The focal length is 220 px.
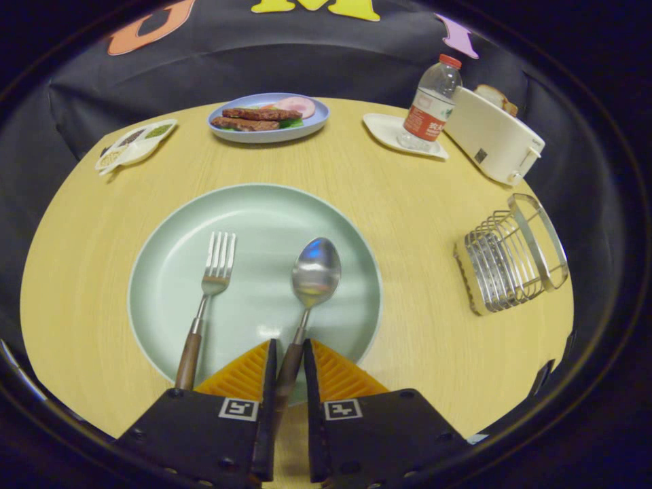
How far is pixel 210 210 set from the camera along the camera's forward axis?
0.609ft

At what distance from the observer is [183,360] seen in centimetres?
10.1

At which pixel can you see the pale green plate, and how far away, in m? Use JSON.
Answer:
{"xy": [166, 285], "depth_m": 0.150}

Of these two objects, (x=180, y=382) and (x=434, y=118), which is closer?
(x=180, y=382)

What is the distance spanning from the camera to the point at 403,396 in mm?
66

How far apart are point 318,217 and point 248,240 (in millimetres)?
67

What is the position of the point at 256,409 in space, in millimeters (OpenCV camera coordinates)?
(-23, 72, 56)

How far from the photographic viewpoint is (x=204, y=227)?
0.184 meters

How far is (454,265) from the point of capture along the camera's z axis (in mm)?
217

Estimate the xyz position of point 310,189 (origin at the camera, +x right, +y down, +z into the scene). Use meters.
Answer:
(-0.016, -0.070, 0.238)

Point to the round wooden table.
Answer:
(77, 224)

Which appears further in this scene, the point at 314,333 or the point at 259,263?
the point at 259,263

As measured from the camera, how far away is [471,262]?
0.615 feet

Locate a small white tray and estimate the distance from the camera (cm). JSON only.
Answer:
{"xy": [389, 132], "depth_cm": 33.2}

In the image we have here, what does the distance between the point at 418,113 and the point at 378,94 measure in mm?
375

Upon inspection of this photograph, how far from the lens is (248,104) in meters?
0.328

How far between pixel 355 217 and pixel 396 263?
0.223 feet

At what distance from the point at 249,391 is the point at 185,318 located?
4.10 inches

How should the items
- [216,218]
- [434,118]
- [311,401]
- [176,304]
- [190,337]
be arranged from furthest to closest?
1. [434,118]
2. [216,218]
3. [176,304]
4. [190,337]
5. [311,401]

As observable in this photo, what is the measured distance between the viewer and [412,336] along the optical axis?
17.2 cm
